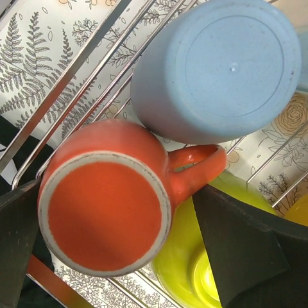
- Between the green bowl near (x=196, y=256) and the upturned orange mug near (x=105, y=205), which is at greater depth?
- It would be the green bowl.
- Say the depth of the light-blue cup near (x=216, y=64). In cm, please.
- It's about 9.2 centimeters away.
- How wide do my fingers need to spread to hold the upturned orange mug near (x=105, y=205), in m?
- Close to 0.063 meters.
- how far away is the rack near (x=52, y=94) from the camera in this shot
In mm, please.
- Roughly 124 millimeters.
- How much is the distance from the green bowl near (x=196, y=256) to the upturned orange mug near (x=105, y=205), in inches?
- Somewhere around 3.3 inches.
